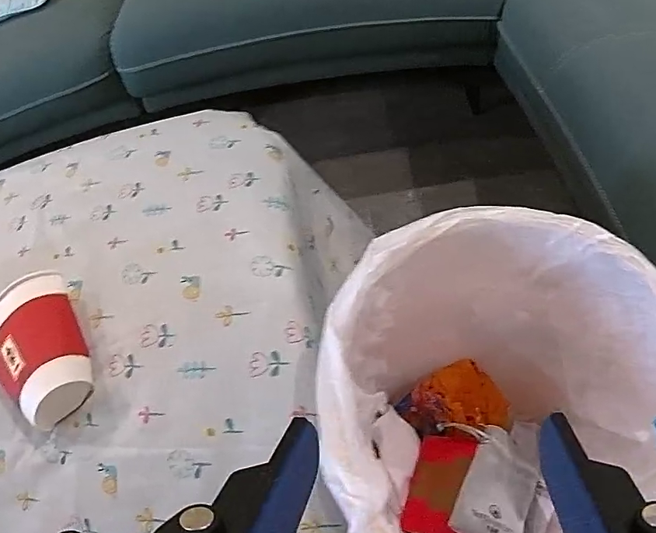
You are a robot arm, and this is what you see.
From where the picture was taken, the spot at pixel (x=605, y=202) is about 50.7 centimetres away.
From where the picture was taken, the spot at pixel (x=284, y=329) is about 28.6 centimetres away.
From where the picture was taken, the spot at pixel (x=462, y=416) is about 38.7 centimetres away.
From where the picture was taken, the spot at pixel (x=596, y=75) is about 52.2 centimetres away.
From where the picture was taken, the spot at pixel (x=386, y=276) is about 27.1 centimetres away.
